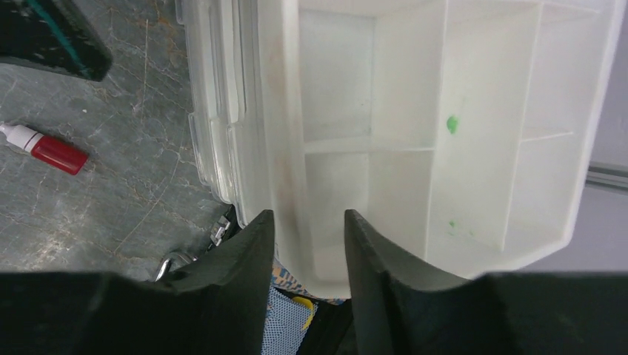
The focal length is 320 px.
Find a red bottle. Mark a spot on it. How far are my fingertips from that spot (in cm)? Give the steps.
Where the fingertips would meet: pixel (309, 214), depth ≈ 15.0 cm
Red bottle: pixel (47, 148), depth ≈ 25.6 cm
Ahead = object depth - fingertip depth = 25.6 - 15.0 = 10.6 cm
Right of the fingertips ≈ -21.3 cm
Down from the fingertips ≈ -4.1 cm
Total distance = √(ahead² + right² + down²) = √(10.6² + (-21.3)² + (-4.1)²) = 24.1 cm
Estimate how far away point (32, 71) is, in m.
0.26
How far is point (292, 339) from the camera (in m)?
0.42
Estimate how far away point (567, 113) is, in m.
0.18
